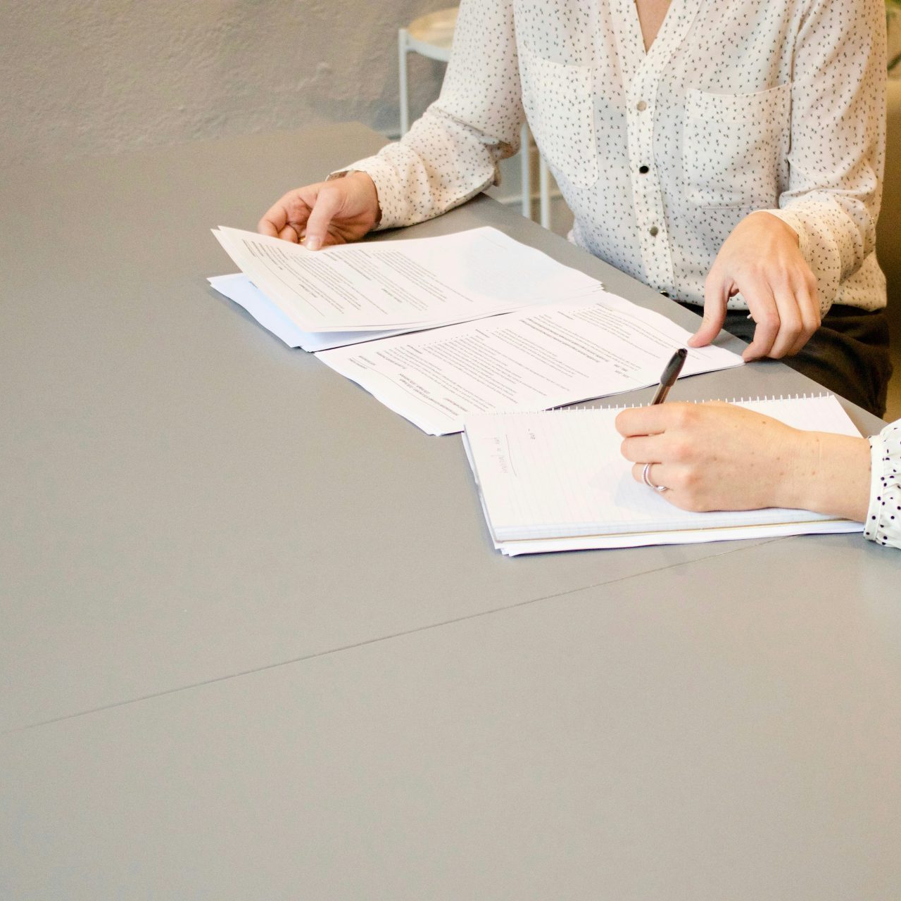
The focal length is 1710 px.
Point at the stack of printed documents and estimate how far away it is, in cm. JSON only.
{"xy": [453, 322], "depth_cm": 115.5}
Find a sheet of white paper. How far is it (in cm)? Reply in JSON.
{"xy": [519, 361], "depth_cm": 110.5}
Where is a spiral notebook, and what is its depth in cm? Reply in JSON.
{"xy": [602, 489], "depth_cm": 97.3}
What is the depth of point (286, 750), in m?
0.813
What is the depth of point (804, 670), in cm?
86.1
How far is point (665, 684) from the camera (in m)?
0.851
